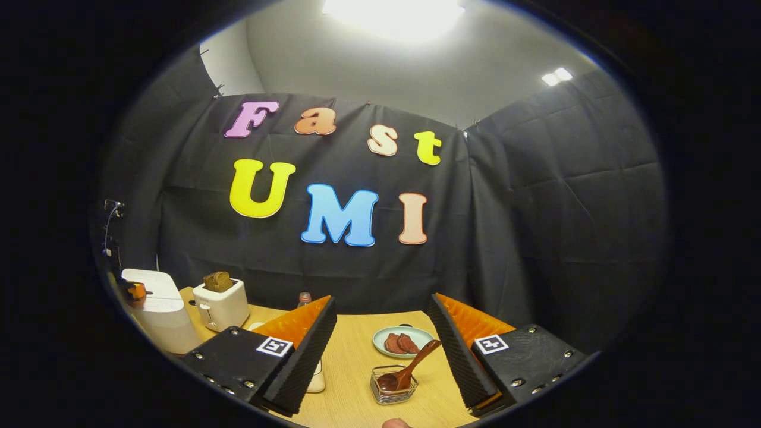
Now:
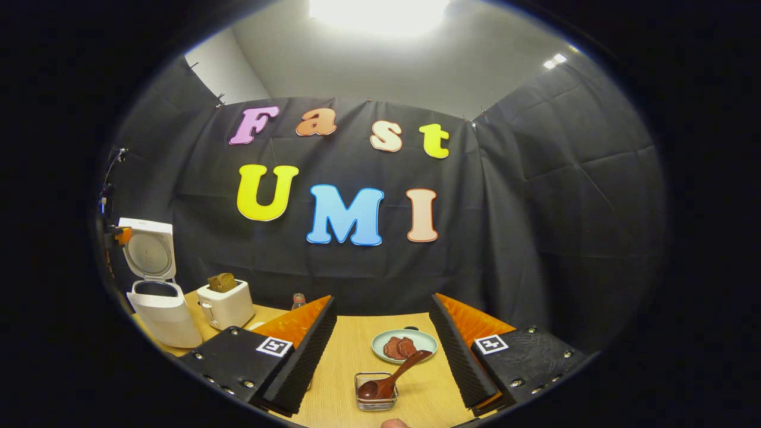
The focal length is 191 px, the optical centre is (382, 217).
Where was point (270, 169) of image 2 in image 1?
[267, 165]
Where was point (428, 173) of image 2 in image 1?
[420, 178]
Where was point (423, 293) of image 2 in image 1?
[412, 293]
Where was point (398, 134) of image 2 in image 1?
[394, 139]
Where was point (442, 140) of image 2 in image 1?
[435, 147]
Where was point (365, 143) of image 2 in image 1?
[362, 146]
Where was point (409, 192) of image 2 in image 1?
[402, 196]
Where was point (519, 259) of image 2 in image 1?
[503, 262]
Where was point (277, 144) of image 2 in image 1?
[274, 140]
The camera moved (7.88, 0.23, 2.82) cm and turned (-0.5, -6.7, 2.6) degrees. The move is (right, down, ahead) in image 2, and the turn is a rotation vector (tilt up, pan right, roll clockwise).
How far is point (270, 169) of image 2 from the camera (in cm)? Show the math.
Match in image 1: (267, 165)
Lens distortion: too large to triangulate
Depth ≈ 82.6 cm
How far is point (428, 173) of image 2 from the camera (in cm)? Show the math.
Match in image 1: (420, 178)
Lens distortion: too large to triangulate
Depth ≈ 100.6 cm
